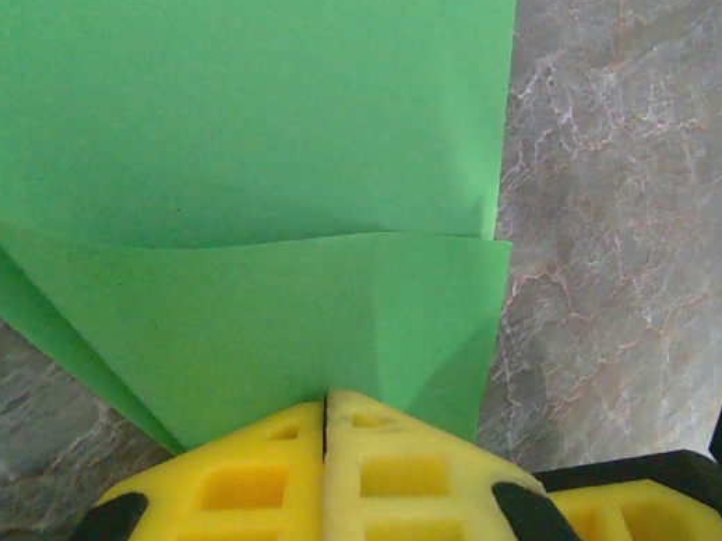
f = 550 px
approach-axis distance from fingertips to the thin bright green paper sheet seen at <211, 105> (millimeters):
8
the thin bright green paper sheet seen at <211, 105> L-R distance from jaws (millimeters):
left by 18
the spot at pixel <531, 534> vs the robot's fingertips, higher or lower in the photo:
lower
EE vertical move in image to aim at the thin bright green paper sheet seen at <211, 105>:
up
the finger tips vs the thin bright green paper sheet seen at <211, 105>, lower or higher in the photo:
lower
